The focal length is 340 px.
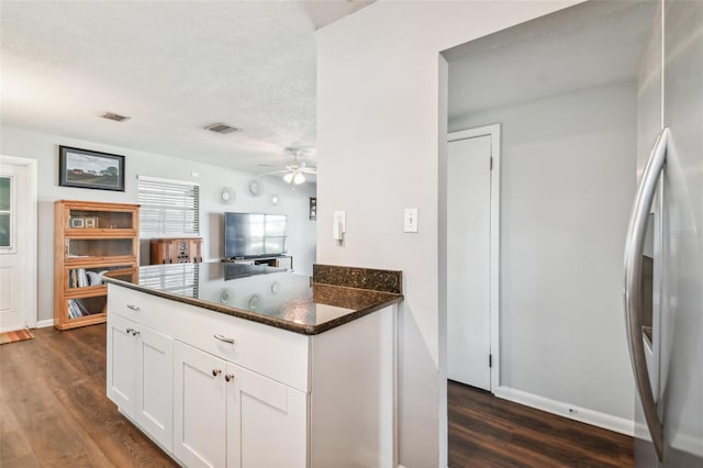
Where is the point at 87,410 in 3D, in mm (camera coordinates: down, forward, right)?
(1193, 2277, -1787)

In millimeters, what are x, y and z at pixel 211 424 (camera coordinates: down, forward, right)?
(826, 1458, -607)

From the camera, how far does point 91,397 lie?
96.7 inches

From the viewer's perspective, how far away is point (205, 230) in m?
5.86

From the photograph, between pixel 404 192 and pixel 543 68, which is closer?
pixel 404 192

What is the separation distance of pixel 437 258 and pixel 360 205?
490mm

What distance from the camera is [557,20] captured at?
128 cm

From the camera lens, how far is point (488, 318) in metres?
2.59

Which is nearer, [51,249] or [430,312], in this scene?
[430,312]

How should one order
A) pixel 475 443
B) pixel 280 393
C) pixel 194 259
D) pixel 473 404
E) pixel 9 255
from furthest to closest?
pixel 194 259 > pixel 9 255 > pixel 473 404 > pixel 475 443 > pixel 280 393

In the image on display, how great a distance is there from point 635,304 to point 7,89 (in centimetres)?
430

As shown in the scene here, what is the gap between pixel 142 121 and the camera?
3588 millimetres

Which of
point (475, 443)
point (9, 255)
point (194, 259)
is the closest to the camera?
point (475, 443)

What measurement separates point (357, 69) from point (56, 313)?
4.79 meters

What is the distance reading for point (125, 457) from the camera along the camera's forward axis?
5.95ft

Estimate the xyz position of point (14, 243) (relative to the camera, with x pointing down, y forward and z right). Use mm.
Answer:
(112, 4051, -4052)

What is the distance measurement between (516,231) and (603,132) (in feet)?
2.69

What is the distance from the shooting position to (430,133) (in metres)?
1.53

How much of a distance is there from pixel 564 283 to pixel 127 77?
3.52 metres

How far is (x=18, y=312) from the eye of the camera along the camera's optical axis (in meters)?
4.08

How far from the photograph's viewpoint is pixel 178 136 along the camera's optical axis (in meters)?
4.19

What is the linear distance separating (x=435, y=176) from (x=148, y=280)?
1738mm

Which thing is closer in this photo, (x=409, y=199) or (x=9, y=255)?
(x=409, y=199)
